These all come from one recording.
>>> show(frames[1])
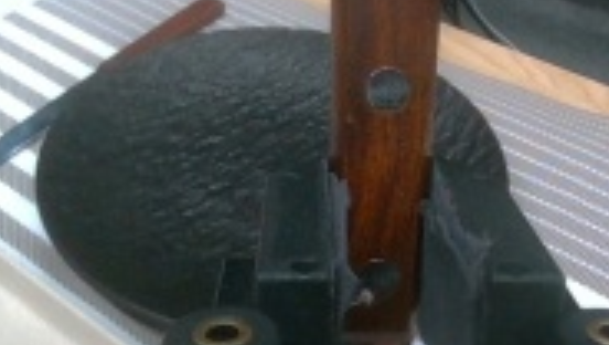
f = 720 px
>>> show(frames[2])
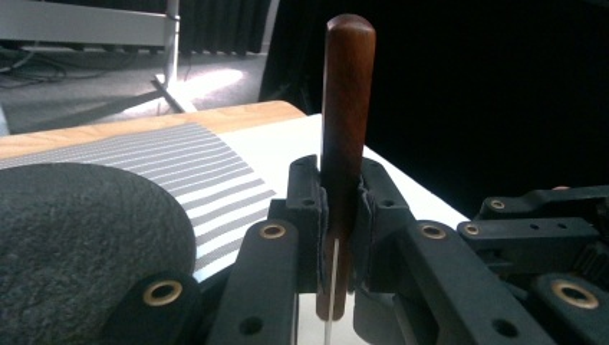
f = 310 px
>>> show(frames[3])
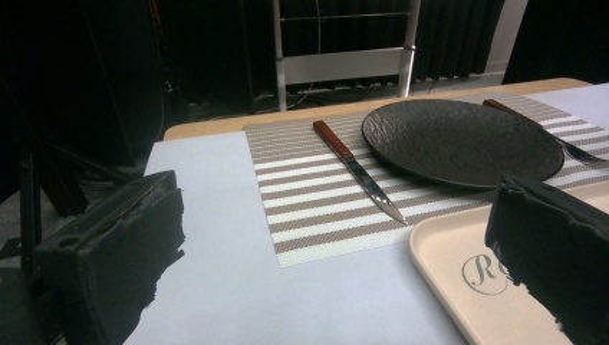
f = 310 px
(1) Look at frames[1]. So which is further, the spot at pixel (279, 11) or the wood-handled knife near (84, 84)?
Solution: the spot at pixel (279, 11)
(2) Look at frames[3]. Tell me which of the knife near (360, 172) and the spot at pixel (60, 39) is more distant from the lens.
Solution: the spot at pixel (60, 39)
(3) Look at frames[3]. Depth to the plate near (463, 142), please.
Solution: approx. 36.5 cm
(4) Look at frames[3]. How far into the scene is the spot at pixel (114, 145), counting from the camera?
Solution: approx. 128.6 cm
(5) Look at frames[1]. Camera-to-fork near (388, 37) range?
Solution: approx. 8.3 cm
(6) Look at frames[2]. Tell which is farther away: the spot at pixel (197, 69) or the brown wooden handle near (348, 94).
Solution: the spot at pixel (197, 69)
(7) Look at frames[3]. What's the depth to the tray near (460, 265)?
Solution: approx. 22.6 cm
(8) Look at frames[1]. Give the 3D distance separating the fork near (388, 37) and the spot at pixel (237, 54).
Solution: approx. 31.7 cm
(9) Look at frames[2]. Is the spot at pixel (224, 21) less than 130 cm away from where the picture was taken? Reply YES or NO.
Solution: NO
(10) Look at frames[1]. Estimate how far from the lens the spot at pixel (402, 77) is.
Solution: approx. 8.5 cm
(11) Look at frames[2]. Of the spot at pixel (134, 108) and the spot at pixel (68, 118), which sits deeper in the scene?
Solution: the spot at pixel (134, 108)
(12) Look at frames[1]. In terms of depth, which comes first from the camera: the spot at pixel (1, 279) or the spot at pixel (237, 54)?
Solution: the spot at pixel (1, 279)
